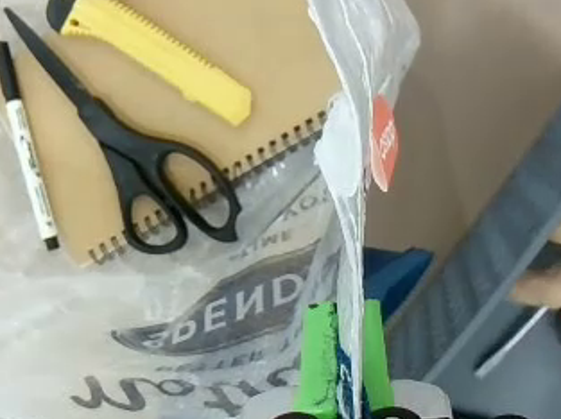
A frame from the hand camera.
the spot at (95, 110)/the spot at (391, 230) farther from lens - The spot at (391, 230)
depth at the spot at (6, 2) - 13.1 in
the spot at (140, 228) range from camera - 13.6 in
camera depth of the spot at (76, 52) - 13.1 in
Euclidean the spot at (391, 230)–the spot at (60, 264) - 7.7 in
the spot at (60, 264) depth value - 13.7 in
